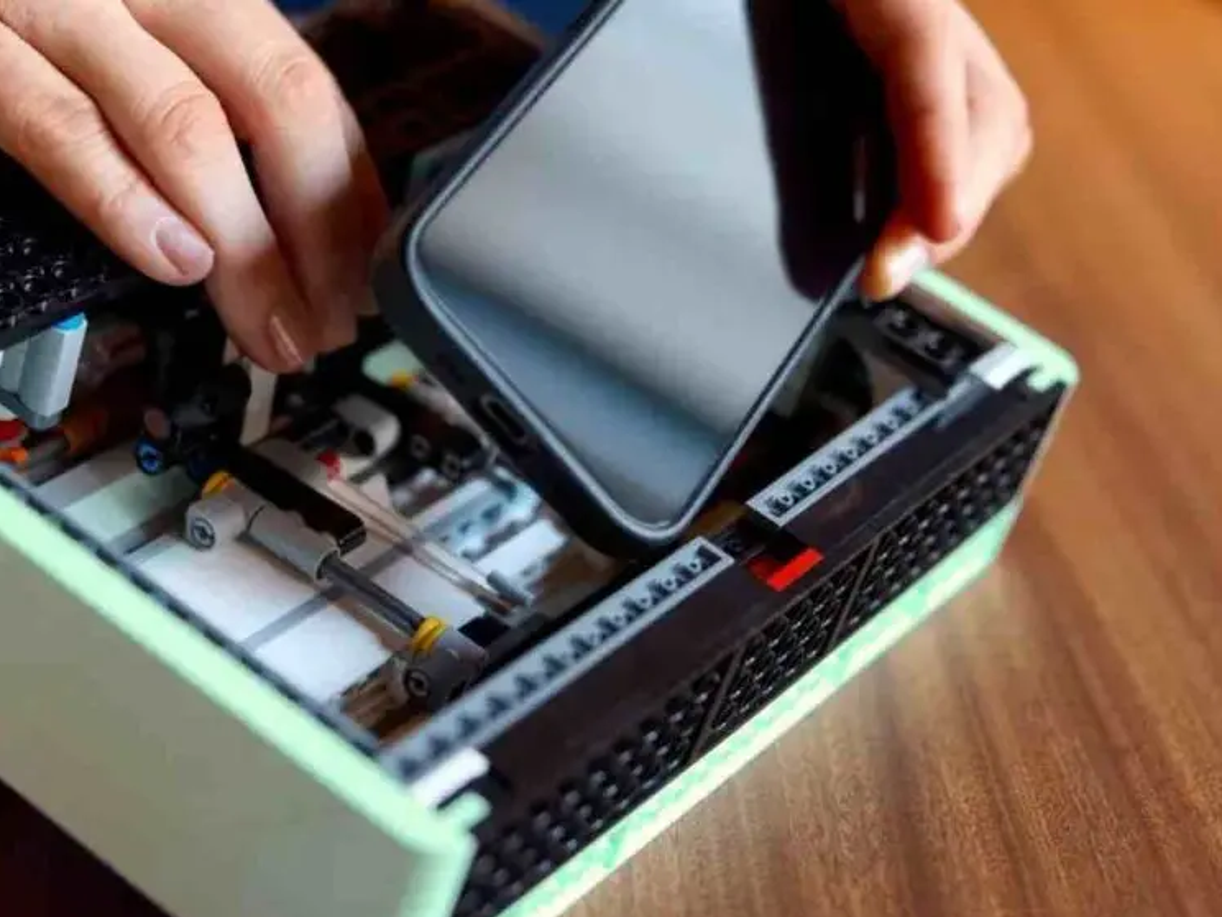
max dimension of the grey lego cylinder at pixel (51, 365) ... 19 mm
